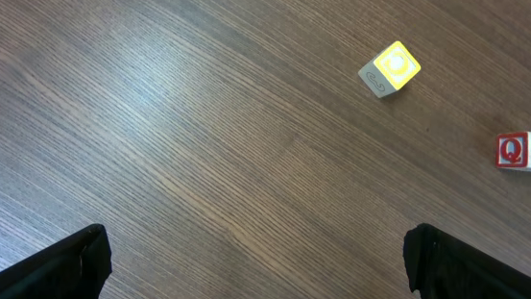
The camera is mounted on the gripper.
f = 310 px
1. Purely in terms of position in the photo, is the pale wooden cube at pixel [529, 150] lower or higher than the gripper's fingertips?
higher
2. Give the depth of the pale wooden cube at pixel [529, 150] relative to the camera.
24.9 cm
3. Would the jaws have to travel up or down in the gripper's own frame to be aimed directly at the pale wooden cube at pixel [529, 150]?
down
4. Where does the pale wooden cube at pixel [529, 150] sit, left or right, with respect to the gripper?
right
